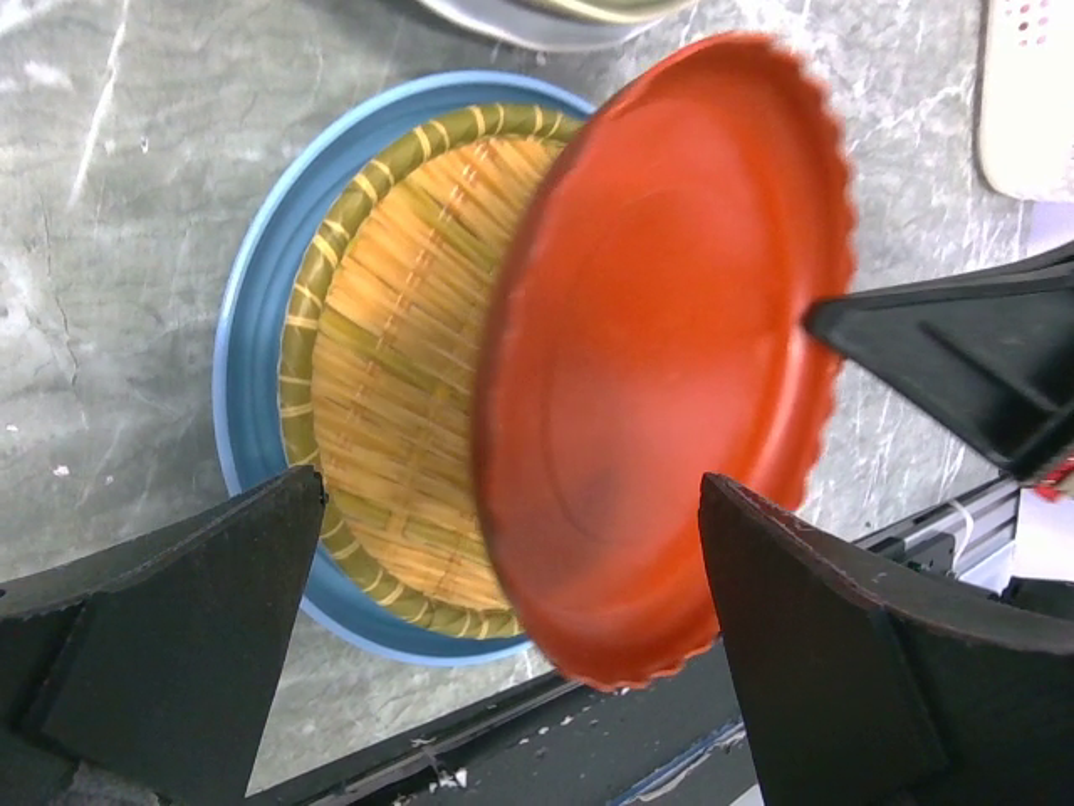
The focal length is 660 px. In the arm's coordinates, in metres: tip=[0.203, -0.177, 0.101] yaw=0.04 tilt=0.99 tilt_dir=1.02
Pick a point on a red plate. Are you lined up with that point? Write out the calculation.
Red plate: at (650, 361)
Spot straight below the gripper: (508, 485)
Error right in the image ≈ 0.054 m
Error up in the image ≈ 0.026 m
Image right, in the arm's axes = (cos(yaw), sin(yaw)) = (cos(0.04), sin(0.04)) = (0.999, 0.040)
Image up, in the arm's axes = (-sin(yaw), cos(yaw)) = (-0.040, 0.999)
Move = error right · image right + error up · image up = 0.054 · (0.999, 0.040) + 0.026 · (-0.040, 0.999) = (0.053, 0.028) m
New position = tip + move = (0.203, -0.177) + (0.053, 0.028) = (0.256, -0.149) m
Length of the move = √(0.053² + 0.028²) = 0.060 m
Lined up (within 0.02 m)? 0.060 ≥ 0.02, so no
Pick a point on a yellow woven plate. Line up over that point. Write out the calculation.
Yellow woven plate: at (396, 276)
Spot straight below the gripper: (508, 485)
Error right in the image ≈ 0.004 m
Error up in the image ≈ 0.050 m
Image right, in the arm's axes = (cos(yaw), sin(yaw)) = (cos(0.04), sin(0.04)) = (0.999, 0.040)
Image up, in the arm's axes = (-sin(yaw), cos(yaw)) = (-0.040, 0.999)
Move = error right · image right + error up · image up = 0.004 · (0.999, 0.040) + 0.050 · (-0.040, 0.999) = (0.002, 0.050) m
New position = tip + move = (0.203, -0.177) + (0.002, 0.050) = (0.205, -0.127) m
Length of the move = √(0.002² + 0.050²) = 0.050 m
Lined up before moving (within 0.02 m)? 0.050 ≥ 0.02, so no
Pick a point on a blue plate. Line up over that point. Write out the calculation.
Blue plate: at (307, 188)
Spot straight below the gripper: (508, 485)
Error right in the image ≈ -0.021 m
Error up in the image ≈ 0.072 m
Image right, in the arm's axes = (cos(yaw), sin(yaw)) = (cos(0.04), sin(0.04)) = (0.999, 0.040)
Image up, in the arm's axes = (-sin(yaw), cos(yaw)) = (-0.040, 0.999)
Move = error right · image right + error up · image up = -0.021 · (0.999, 0.040) + 0.072 · (-0.040, 0.999) = (-0.024, 0.071) m
New position = tip + move = (0.203, -0.177) + (-0.024, 0.071) = (0.179, -0.106) m
Length of the move = √((-0.024)² + 0.071²) = 0.075 m
Lined up before moving (within 0.02 m)? 0.075 ≥ 0.02, so no
